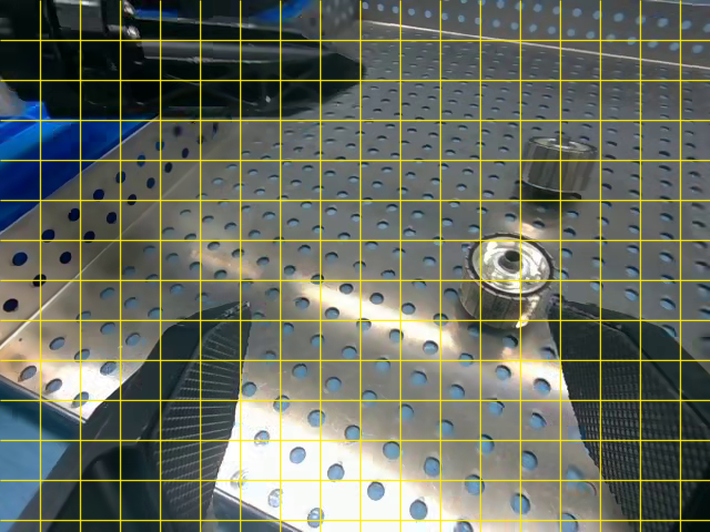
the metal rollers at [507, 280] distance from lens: 19 cm
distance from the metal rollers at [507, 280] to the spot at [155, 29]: 16 cm
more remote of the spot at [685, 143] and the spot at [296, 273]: the spot at [685, 143]
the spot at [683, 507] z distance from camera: 6 cm
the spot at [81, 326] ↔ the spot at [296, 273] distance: 10 cm
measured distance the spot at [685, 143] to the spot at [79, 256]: 37 cm
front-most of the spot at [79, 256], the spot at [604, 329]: the spot at [604, 329]
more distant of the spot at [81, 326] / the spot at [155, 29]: the spot at [81, 326]
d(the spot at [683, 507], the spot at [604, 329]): 3 cm
